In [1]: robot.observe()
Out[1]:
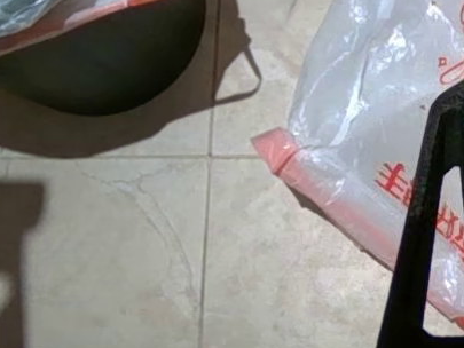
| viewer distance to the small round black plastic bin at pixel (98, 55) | 60 cm |
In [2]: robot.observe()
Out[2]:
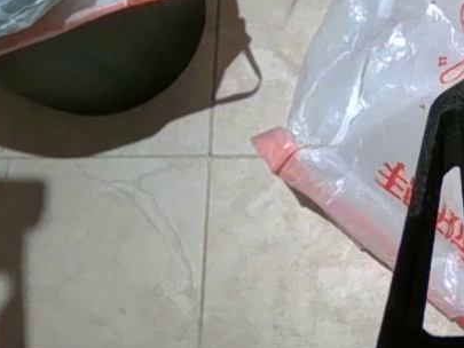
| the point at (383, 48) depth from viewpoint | 60 cm |
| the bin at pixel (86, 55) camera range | 59 cm |
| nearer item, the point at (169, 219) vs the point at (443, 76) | the point at (443, 76) |
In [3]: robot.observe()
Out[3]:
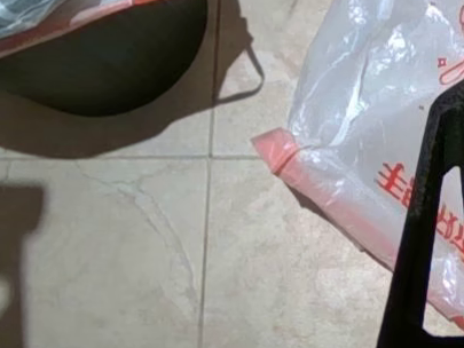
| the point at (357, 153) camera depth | 58 cm |
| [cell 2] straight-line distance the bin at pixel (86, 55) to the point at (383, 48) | 23 cm |
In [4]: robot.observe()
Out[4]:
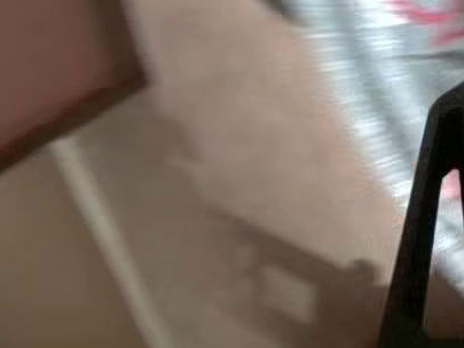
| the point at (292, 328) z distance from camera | 85 cm |
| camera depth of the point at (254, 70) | 64 cm |
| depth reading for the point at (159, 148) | 82 cm |
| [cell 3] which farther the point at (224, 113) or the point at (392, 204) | the point at (224, 113) |
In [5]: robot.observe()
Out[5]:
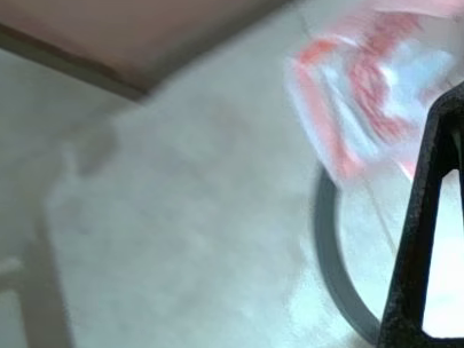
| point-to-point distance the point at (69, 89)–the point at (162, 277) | 23 cm |
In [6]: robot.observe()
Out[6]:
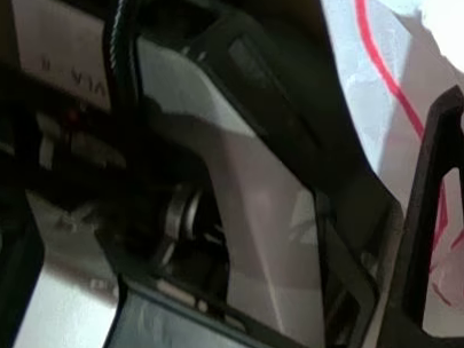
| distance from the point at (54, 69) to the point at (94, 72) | 4 cm |
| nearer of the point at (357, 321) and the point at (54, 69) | the point at (54, 69) |
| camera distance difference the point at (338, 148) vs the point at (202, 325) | 23 cm |
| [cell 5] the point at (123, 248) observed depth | 72 cm |
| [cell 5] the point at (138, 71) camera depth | 74 cm |
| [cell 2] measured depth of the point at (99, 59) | 61 cm |
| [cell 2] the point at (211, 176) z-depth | 71 cm |
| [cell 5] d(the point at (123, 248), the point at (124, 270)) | 2 cm |
